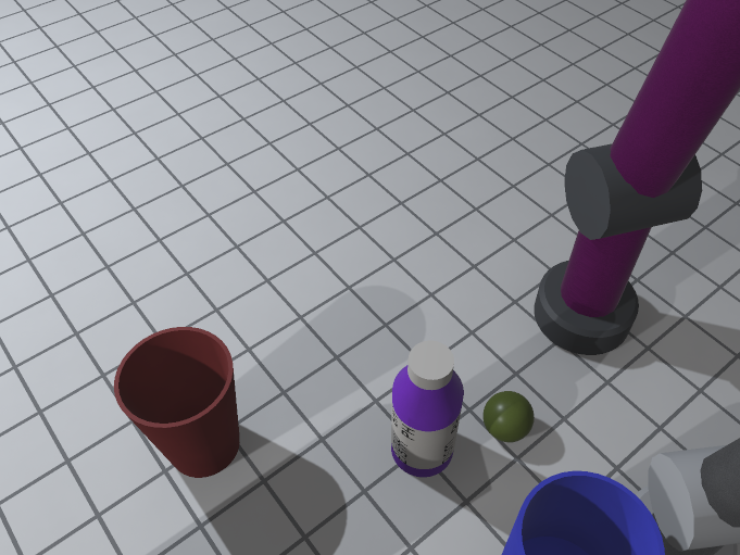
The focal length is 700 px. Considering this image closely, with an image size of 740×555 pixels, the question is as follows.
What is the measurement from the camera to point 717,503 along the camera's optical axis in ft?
1.276

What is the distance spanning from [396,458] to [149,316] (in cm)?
26.2

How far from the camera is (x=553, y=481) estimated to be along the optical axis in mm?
423

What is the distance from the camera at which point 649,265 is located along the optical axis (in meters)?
0.671

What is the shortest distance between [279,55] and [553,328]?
0.517 m

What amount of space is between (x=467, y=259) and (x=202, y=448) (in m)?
0.311

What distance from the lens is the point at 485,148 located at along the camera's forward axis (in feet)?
2.559

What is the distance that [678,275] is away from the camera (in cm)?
66.2

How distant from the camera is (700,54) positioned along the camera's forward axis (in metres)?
0.371

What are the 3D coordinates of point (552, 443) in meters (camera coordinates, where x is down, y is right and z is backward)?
(0.133, 0.146, -0.556)

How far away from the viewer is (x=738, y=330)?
622 mm

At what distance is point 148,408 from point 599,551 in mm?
336

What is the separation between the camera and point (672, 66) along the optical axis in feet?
1.283

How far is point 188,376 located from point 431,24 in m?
0.617

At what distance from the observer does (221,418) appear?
483 millimetres

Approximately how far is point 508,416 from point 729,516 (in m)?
0.175

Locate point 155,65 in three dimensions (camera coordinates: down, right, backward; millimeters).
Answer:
(-264, -267, -883)

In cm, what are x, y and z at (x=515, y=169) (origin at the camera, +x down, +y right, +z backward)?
(-11.7, 15.8, -75.7)
